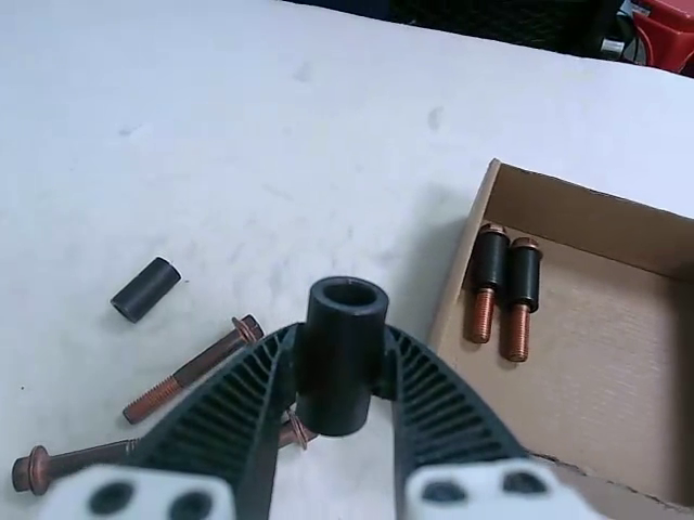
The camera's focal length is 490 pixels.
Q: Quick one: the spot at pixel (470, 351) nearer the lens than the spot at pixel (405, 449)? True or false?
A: False
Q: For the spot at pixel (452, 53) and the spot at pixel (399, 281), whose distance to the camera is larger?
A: The spot at pixel (452, 53)
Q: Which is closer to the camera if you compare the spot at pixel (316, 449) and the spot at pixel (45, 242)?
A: The spot at pixel (316, 449)
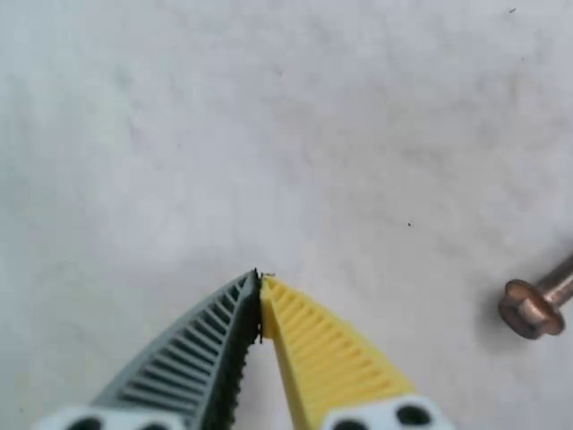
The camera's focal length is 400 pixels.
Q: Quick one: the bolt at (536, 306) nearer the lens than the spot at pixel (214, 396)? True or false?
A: False
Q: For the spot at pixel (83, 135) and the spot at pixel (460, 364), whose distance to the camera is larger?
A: The spot at pixel (83, 135)
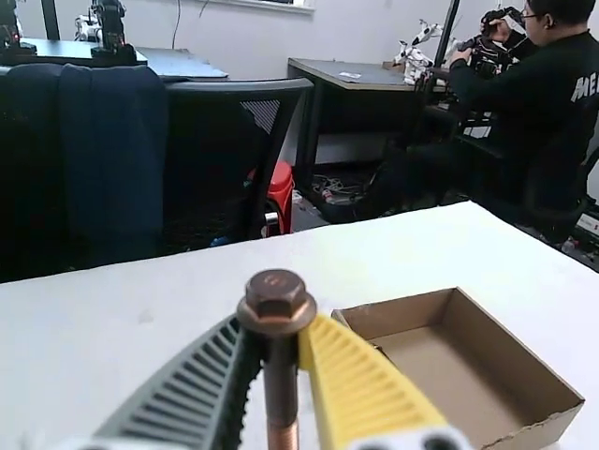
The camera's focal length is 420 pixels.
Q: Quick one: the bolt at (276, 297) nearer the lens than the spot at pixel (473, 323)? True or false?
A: True
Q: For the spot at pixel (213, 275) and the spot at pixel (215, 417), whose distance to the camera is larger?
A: The spot at pixel (213, 275)
